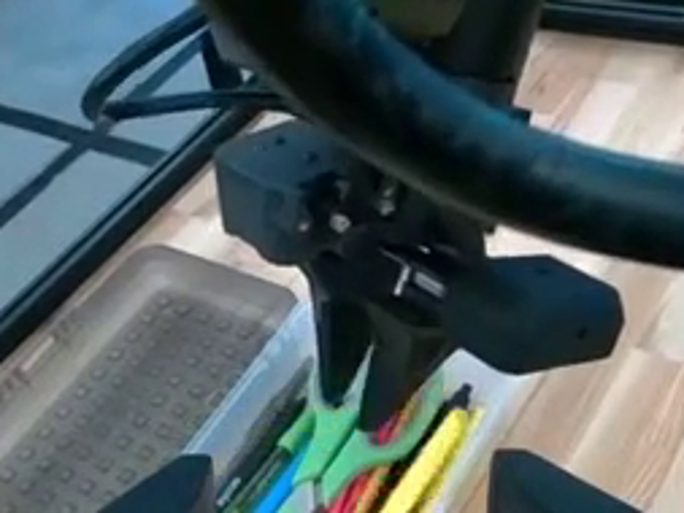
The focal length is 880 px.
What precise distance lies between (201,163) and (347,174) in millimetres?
420

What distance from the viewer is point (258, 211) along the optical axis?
1.023 feet

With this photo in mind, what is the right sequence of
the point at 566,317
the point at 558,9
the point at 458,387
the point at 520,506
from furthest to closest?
1. the point at 558,9
2. the point at 458,387
3. the point at 566,317
4. the point at 520,506

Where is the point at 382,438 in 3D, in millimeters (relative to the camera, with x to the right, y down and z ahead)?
(20, 95, 448)

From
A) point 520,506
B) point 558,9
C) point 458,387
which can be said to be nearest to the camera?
point 520,506

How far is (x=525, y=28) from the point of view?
32.5 centimetres

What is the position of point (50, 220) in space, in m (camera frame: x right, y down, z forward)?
(-0.752, -0.092, 2.219)

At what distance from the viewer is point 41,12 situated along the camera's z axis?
10.423 ft

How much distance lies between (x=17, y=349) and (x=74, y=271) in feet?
0.226

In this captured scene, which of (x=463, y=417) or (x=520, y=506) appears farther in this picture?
(x=463, y=417)

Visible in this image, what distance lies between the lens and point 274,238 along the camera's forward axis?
313 millimetres

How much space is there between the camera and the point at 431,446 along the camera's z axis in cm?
44.0

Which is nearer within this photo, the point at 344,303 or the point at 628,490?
the point at 344,303

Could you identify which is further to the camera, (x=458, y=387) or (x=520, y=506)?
(x=458, y=387)

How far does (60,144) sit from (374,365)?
7.517 ft

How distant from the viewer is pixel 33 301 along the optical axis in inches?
23.34

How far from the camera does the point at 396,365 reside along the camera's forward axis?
35.8 cm

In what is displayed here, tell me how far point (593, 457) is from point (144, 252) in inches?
12.73

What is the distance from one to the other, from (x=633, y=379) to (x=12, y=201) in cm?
212.3

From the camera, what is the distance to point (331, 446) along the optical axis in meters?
0.448

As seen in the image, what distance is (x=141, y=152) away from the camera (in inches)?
92.95

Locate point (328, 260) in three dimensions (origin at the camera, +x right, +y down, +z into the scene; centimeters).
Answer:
(-0.6, 0.2, 34.0)

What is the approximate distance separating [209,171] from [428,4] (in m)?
0.424
